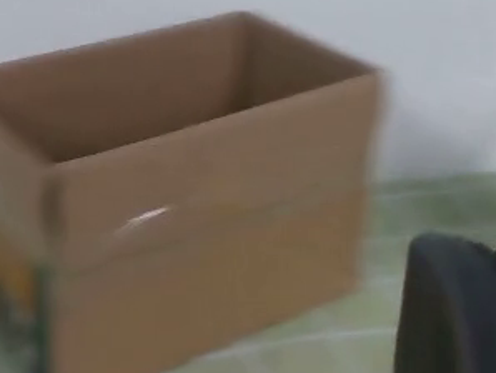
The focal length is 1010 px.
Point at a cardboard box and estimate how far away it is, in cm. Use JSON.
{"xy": [165, 190], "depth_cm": 43.8}
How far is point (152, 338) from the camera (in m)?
0.475
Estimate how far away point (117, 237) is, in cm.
42.7
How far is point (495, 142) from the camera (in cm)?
68.4
